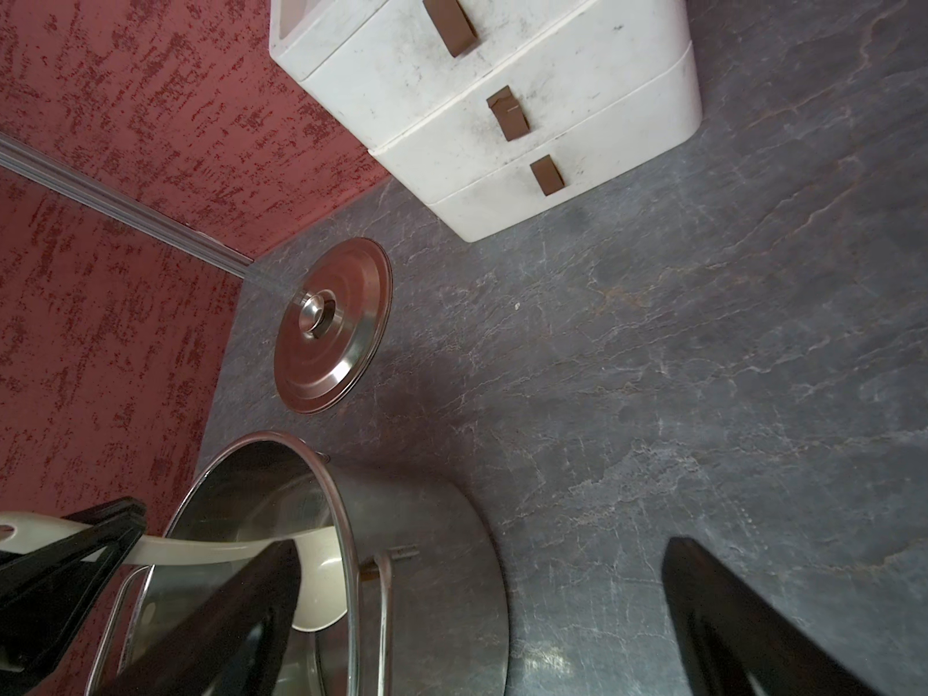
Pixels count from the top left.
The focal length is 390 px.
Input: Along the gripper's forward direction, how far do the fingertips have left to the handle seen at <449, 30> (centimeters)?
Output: approx. 26.2 cm
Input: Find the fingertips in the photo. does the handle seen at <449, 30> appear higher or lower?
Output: higher
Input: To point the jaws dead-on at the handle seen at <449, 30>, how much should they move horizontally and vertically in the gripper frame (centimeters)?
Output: left 2.1 cm, up 14.5 cm
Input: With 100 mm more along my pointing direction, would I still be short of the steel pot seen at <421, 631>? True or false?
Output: false
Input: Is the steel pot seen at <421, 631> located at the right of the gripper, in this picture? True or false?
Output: false
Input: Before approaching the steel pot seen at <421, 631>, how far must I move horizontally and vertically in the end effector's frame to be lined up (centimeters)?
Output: left 3.3 cm, down 16.2 cm
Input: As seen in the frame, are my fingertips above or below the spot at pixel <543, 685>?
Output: above
